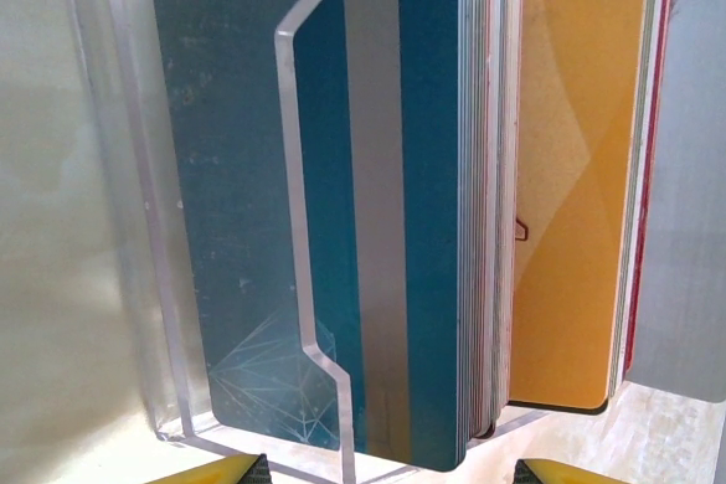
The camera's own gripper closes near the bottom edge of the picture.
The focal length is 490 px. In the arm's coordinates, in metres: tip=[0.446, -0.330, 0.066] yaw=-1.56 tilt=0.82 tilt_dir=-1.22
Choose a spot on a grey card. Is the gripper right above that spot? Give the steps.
Grey card: at (701, 225)
Where the gripper would land: (268, 409)
Gap right in the image ≈ 0.065 m
Gap up in the image ≈ 0.048 m
Image right, in the arm's axes = (cos(yaw), sin(yaw)) = (cos(-1.56), sin(-1.56)) = (0.011, -1.000)
Image up, in the arm's axes = (-sin(yaw), cos(yaw)) = (1.000, 0.011)
Move = gap right × image right + gap up × image up = 0.065 × (0.011, -1.000) + 0.048 × (1.000, 0.011) = (0.049, -0.064) m
Target = tip + move = (0.446, -0.330) + (0.049, -0.064) = (0.495, -0.394) m
Distance to move = √(0.049² + (-0.064)²) = 0.081 m
Lined up (within 0.02 m)? 0.081 ≥ 0.02, so no
